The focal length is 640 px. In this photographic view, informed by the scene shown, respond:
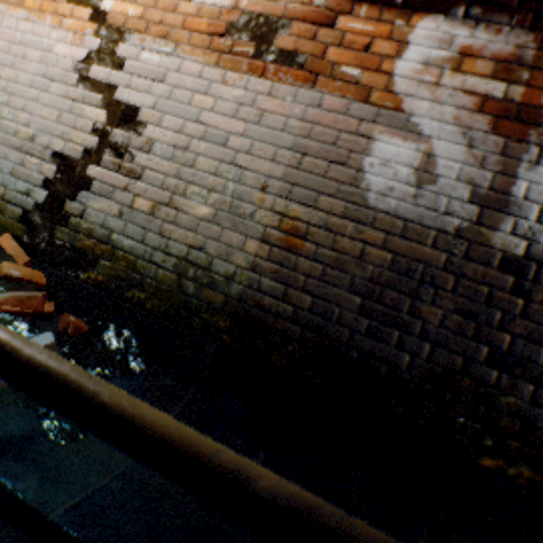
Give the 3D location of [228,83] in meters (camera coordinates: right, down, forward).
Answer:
(-0.26, -1.16, 3.89)

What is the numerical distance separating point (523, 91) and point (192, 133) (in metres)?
1.79

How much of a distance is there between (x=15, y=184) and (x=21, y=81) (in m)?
0.76

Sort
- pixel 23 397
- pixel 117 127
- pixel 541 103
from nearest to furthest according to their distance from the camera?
pixel 23 397
pixel 541 103
pixel 117 127

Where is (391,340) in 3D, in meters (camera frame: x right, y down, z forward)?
(0.59, 0.34, 3.68)

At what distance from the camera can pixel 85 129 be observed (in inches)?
162

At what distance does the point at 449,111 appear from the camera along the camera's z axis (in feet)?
11.8

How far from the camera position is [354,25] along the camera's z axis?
3.70m

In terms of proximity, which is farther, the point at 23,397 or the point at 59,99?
the point at 59,99

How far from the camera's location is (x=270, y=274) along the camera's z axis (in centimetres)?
384

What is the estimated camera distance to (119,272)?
4042 mm

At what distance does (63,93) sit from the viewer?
13.7 ft

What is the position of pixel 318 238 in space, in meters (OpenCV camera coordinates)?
(0.24, -0.20, 3.77)

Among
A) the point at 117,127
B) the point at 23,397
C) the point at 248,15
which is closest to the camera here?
the point at 23,397

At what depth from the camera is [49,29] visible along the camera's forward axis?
13.8 ft

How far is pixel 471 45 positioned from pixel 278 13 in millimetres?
1066

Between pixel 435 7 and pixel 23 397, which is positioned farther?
pixel 435 7

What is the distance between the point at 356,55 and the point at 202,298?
167 centimetres

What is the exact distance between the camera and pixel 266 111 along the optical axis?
12.6ft

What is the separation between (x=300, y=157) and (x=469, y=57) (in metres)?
1.01

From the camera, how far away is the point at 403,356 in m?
3.67

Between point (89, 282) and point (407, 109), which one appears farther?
point (89, 282)

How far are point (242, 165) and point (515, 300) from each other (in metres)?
1.56
